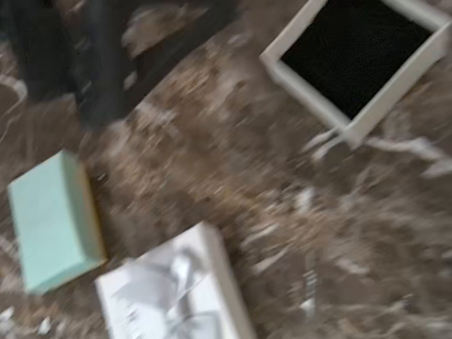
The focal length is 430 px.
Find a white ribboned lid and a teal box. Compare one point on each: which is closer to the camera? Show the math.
White ribboned lid: pixel (173, 317), depth ~ 23.6 cm
Teal box: pixel (55, 224), depth ~ 29.4 cm
Depths: 23.6 < 29.4
Closer to the camera: white ribboned lid
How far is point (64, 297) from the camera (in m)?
0.32
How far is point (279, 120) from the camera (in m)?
0.28
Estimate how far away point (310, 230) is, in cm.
26.1
